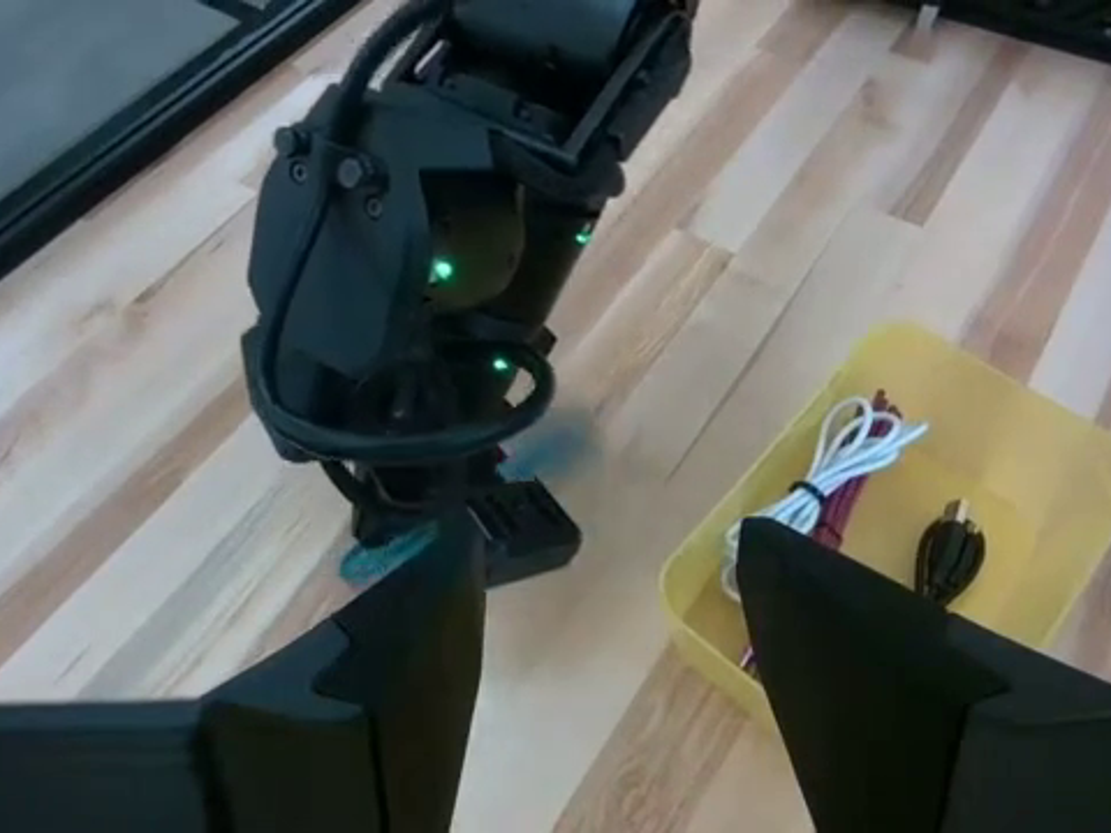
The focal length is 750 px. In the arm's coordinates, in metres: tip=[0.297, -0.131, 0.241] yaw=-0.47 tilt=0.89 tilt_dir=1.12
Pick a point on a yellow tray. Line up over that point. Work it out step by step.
Yellow tray: pixel (1014, 454)
Where the gripper would land: (584, 767)
Error right in the image ≈ 0.209 m
Error up in the image ≈ 0.130 m
Image right, in the arm's axes = (cos(yaw), sin(yaw)) = (cos(-0.47), sin(-0.47)) = (0.892, -0.453)
Image up, in the arm's axes = (-sin(yaw), cos(yaw)) = (0.453, 0.892)
Move = error right * image right + error up * image up = 0.209 * (0.892, -0.453) + 0.130 * (0.453, 0.892) = (0.245, 0.021) m
Target = tip + move = (0.297, -0.131) + (0.245, 0.021) = (0.542, -0.110) m
Length of the move = sqrt(0.245^2 + 0.021^2) = 0.246 m
Lined up to begin with (within 0.02 m)? 0.246 >= 0.02, so no
